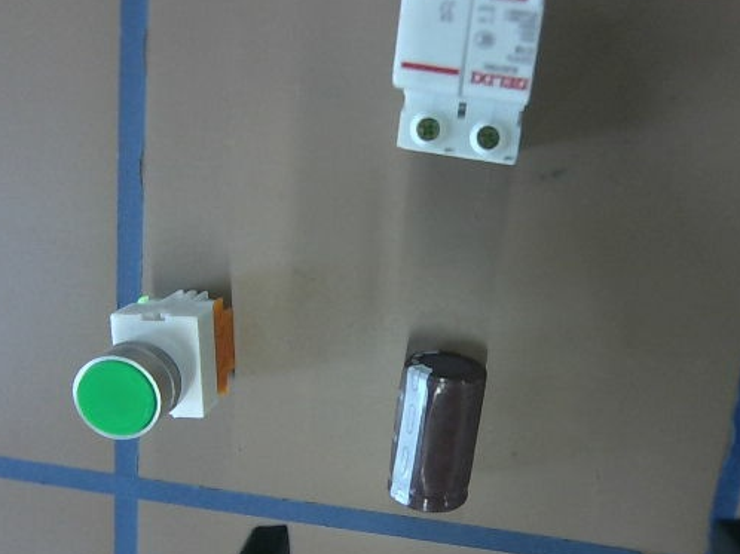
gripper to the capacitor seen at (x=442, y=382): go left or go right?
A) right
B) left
B)
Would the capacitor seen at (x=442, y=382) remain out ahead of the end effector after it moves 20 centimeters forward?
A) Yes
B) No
B)
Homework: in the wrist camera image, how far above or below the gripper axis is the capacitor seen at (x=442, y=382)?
1.8 centimeters up
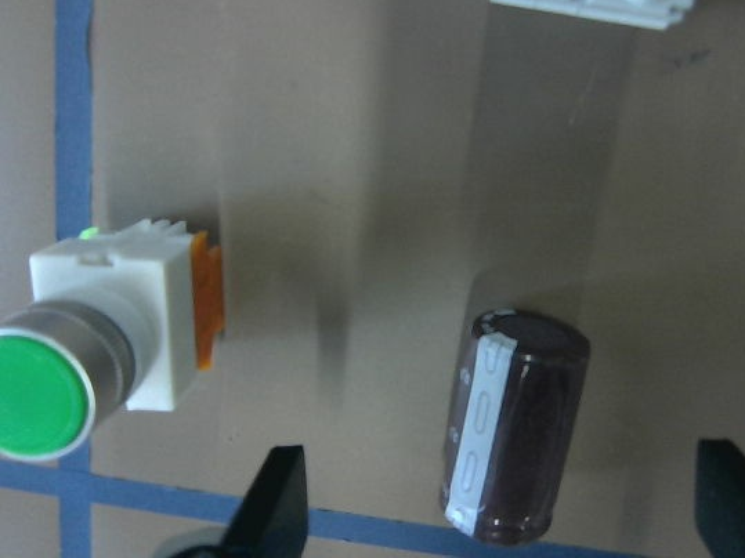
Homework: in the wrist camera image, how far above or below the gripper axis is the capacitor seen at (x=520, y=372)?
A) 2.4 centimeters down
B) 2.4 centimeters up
B)
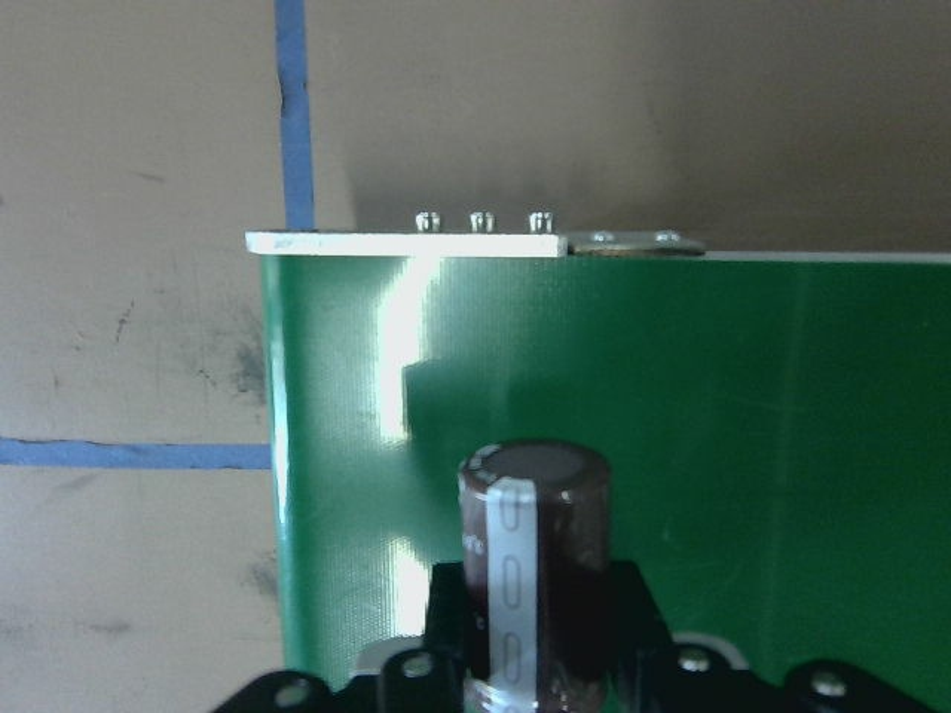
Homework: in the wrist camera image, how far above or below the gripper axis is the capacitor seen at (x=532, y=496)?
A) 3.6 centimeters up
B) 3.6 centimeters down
A)
